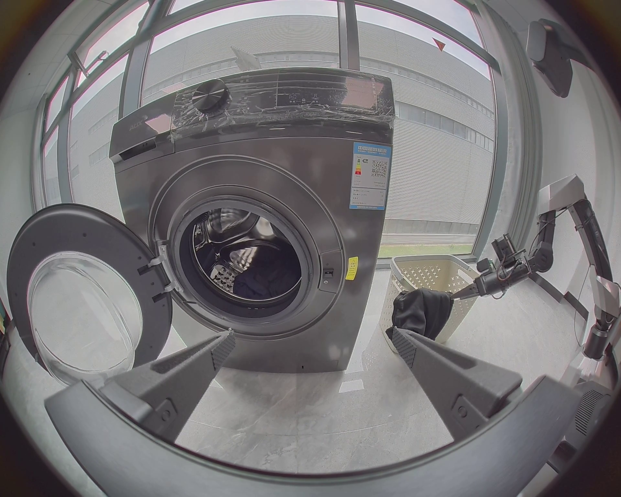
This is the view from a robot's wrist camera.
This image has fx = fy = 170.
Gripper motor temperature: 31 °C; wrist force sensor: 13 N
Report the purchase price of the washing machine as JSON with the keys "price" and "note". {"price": null, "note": "The price can't be told from the photo."}
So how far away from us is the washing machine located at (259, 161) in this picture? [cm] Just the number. 24.7
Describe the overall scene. A dark front-loading washing machine stands with its round door open in front of large windows, with another building visible outside. To its right, a robot arm reaches toward a pale basket with dark cloth hanging over its edge. The two jaws of a gripper extend into view from the bottom of the photo.
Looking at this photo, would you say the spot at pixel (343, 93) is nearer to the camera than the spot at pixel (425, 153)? Yes.
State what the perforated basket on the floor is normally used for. It is normally used for holding and carrying laundry.
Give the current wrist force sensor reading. 13 N
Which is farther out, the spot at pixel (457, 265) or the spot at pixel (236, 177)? spot at pixel (457, 265)
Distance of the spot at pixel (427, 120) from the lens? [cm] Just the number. 83.5
